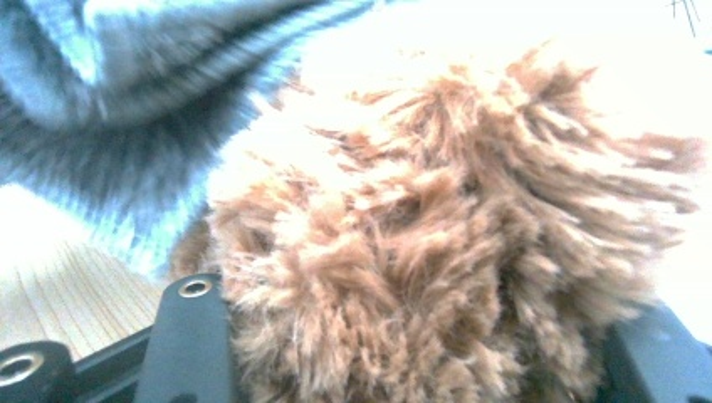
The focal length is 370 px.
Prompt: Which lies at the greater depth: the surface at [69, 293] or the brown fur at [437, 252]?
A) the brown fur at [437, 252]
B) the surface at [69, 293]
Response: B) the surface at [69, 293]

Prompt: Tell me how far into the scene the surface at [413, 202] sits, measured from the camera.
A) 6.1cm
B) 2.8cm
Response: A) 6.1cm

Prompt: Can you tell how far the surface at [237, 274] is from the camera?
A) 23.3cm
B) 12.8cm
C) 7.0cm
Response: C) 7.0cm

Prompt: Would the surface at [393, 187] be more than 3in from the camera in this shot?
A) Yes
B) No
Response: B) No

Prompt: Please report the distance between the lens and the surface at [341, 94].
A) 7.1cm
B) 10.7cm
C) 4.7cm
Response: A) 7.1cm

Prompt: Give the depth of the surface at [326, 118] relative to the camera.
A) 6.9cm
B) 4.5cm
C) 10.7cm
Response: A) 6.9cm

